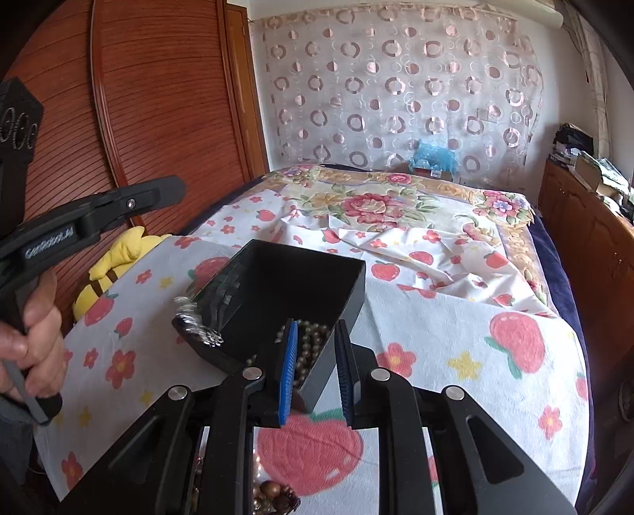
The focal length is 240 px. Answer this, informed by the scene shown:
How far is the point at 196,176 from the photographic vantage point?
0.97 metres

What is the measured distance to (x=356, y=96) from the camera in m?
1.56

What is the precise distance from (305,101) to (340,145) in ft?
1.66

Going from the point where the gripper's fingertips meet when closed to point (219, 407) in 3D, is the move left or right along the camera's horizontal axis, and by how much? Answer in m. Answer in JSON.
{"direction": "left", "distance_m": 0.029}

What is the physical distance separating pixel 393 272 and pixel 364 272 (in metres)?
0.47

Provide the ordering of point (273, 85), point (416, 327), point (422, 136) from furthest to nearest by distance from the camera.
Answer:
point (273, 85), point (422, 136), point (416, 327)

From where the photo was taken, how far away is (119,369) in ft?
0.65

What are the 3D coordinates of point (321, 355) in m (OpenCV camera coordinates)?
(0.003, 0.057, 0.150)

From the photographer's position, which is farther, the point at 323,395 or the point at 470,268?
the point at 470,268

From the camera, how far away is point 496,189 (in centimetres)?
147.7

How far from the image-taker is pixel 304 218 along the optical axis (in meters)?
0.97

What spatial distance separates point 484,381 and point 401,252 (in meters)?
0.60

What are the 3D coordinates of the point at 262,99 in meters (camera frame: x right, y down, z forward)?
(-0.496, -1.545, 1.825)

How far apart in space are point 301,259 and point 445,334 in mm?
161

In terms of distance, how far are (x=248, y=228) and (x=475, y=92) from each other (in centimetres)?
181.2

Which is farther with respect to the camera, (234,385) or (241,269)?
(241,269)

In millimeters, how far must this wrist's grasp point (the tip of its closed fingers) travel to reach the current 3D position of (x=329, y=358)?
51

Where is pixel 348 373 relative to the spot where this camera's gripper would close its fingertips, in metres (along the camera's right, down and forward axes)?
(0.010, 0.000, -0.051)

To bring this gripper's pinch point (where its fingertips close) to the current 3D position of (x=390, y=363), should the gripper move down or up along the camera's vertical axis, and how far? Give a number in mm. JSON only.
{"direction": "down", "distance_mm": 47}

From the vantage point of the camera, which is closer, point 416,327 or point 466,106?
point 416,327

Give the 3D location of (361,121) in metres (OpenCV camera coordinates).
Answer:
(0.366, -1.157, 1.677)

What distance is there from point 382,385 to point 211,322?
197 mm

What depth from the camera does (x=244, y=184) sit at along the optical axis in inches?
48.56

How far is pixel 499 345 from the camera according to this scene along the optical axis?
0.18 metres

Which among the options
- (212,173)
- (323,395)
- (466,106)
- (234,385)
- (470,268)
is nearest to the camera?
(234,385)

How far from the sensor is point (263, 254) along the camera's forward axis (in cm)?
25.7

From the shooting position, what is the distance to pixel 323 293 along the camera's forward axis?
241 millimetres
